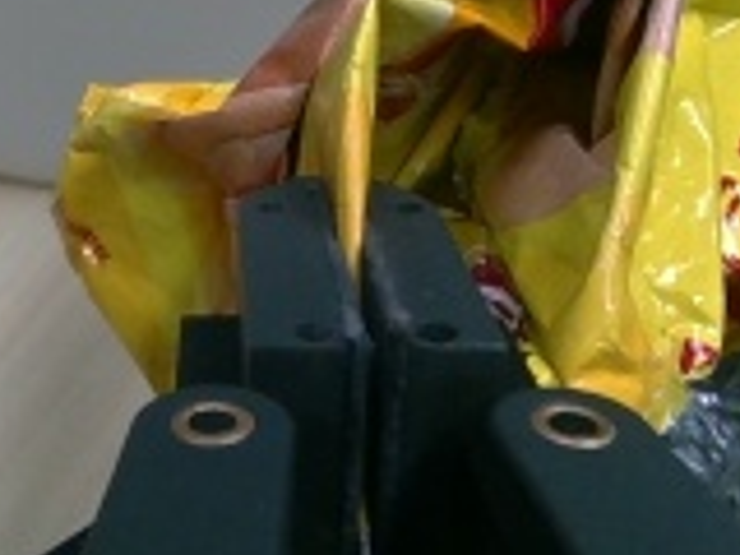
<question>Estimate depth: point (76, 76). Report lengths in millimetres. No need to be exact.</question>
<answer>about 244 mm</answer>
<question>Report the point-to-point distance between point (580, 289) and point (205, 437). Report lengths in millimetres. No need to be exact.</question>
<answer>about 49 mm</answer>
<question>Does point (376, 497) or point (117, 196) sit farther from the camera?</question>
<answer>point (117, 196)</answer>
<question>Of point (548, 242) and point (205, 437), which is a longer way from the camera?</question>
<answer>point (548, 242)</answer>
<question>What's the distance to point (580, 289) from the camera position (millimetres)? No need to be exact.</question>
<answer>about 106 mm</answer>
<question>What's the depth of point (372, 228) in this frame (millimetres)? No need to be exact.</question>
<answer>about 99 mm</answer>
